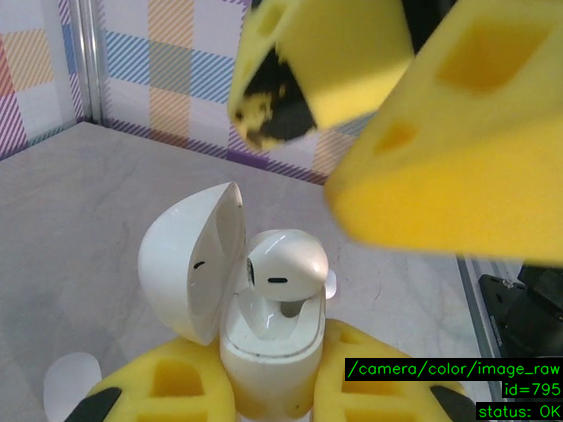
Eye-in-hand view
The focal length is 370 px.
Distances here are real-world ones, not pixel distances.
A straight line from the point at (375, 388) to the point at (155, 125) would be 78.5 cm long.
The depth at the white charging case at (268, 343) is 6.5 cm.
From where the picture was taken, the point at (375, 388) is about 7.0 cm away.
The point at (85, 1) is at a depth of 64.0 cm.
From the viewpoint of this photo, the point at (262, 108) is 9.2 cm away.
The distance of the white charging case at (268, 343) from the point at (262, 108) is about 5.6 cm.
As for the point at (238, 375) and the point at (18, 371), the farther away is the point at (18, 371).
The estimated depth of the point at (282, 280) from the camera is 7.3 cm.
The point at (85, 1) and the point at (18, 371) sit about 62.3 cm from each other.
